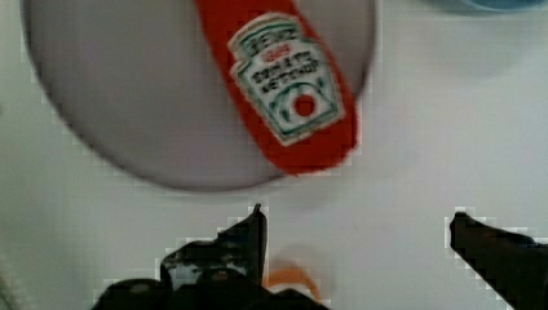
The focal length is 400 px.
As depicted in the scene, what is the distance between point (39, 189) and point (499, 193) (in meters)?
0.327

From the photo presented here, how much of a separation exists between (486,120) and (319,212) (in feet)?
0.461

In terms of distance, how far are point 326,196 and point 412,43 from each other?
0.133 meters

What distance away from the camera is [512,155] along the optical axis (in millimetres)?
291

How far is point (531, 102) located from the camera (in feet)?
0.974

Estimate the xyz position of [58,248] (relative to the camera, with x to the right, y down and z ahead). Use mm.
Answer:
(-155, 68, 279)

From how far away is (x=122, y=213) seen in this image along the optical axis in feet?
0.919

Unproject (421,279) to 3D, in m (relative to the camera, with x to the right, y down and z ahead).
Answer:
(0.097, 0.089, 0.276)

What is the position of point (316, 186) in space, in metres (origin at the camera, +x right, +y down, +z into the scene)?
(0.025, 0.025, 0.285)

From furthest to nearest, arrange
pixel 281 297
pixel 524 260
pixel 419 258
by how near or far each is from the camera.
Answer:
pixel 419 258 > pixel 524 260 > pixel 281 297

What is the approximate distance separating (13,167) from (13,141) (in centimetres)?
1.9

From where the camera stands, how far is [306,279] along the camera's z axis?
0.278 m

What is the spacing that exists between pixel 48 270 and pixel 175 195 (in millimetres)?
101

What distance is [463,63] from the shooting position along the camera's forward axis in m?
0.299

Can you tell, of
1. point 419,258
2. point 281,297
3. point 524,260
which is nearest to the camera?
point 281,297

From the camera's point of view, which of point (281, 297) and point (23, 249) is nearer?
point (281, 297)

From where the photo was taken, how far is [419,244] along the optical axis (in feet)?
0.916

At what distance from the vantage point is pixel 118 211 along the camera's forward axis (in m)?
0.280

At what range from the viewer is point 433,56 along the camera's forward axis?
29.9cm

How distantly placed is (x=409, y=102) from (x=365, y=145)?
0.046 m

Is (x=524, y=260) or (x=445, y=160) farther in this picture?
(x=445, y=160)

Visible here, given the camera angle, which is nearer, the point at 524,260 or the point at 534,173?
the point at 524,260

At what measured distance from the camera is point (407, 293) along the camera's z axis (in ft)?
0.901
